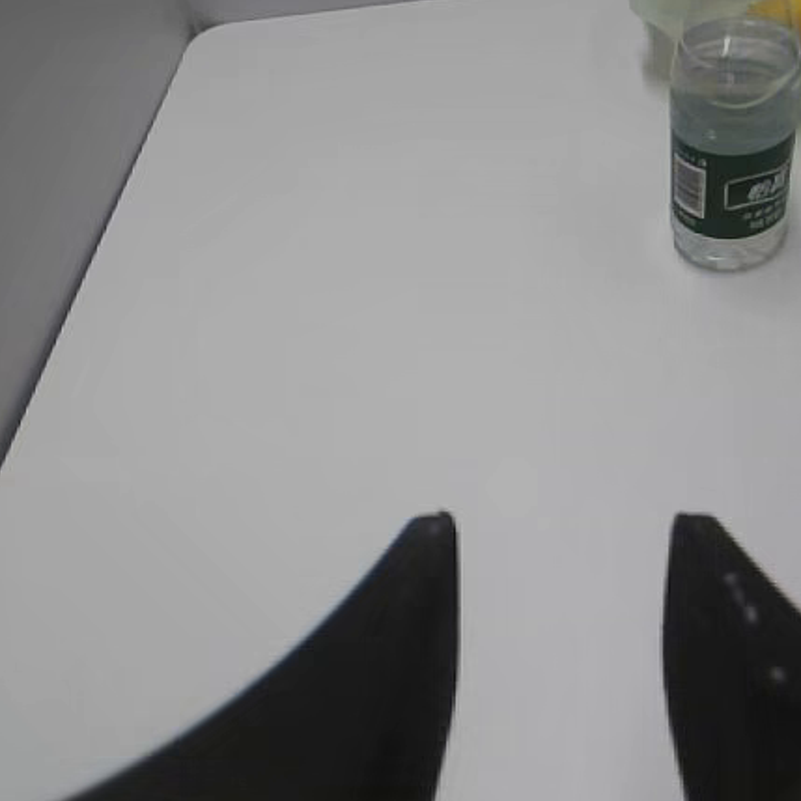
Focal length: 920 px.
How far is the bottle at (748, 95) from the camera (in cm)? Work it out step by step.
Real size ≈ 5.5 cm
Endpoints: (671, 95), (798, 95)
Apparent size = 798 − 671 = 127 px
Distance = focal length × real size / apparent size = 920 × 5.5 / 127 = 39.8 cm
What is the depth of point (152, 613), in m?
0.383
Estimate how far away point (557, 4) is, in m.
0.667
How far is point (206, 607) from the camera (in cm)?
38.2
